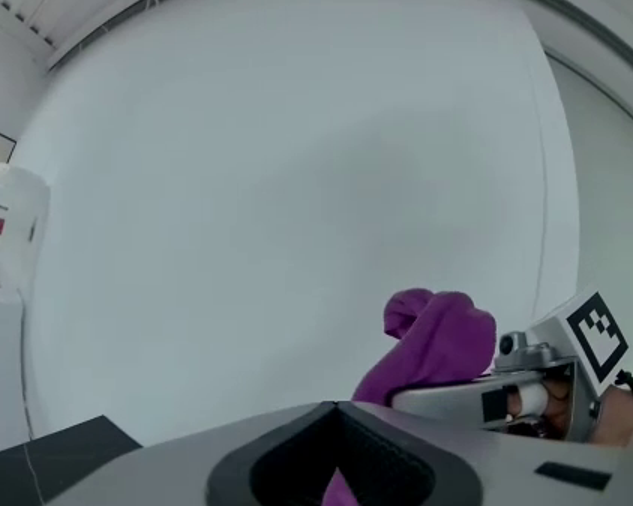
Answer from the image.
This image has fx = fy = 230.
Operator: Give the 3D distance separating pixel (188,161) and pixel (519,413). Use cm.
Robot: approx. 64.9 cm
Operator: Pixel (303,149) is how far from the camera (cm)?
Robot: approx. 42.2 cm
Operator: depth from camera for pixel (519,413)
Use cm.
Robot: approx. 8.7 cm
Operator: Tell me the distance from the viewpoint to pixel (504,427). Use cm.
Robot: approx. 8.6 cm
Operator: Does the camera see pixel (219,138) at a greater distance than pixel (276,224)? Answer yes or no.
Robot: yes
